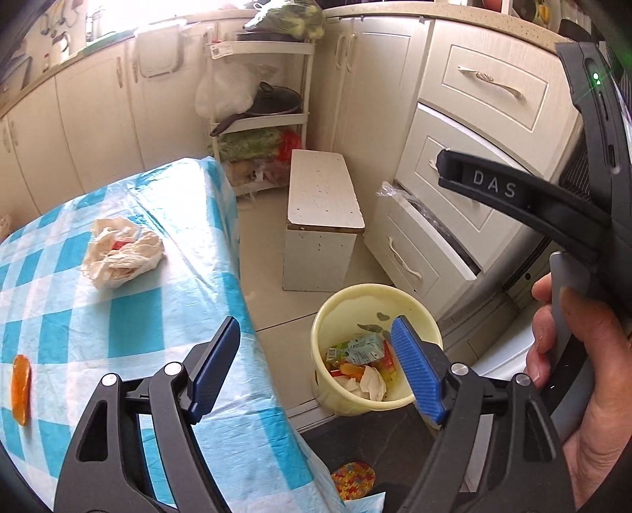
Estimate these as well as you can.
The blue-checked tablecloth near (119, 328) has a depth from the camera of 142 mm.
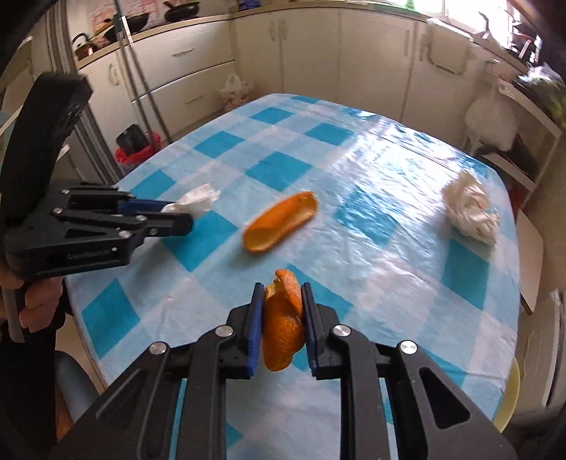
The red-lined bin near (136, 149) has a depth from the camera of 669 mm.
